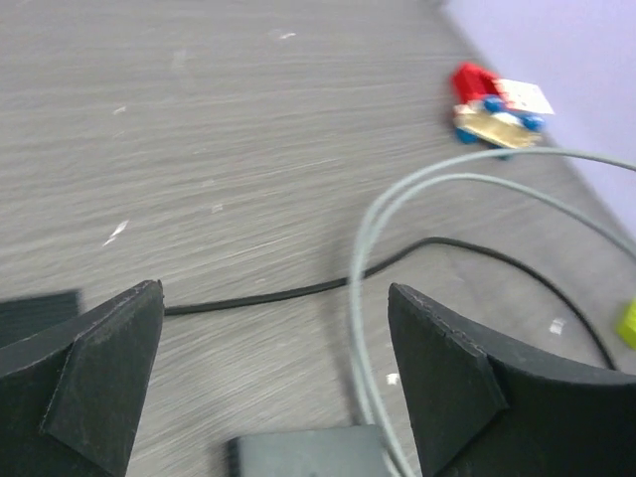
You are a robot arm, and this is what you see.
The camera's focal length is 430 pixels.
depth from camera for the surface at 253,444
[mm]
248 mm
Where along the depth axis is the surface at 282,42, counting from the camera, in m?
0.520 m
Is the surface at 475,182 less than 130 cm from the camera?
Yes
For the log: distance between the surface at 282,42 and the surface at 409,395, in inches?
19.3 in
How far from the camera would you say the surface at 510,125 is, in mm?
570 mm
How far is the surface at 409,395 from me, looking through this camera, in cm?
12.9 cm
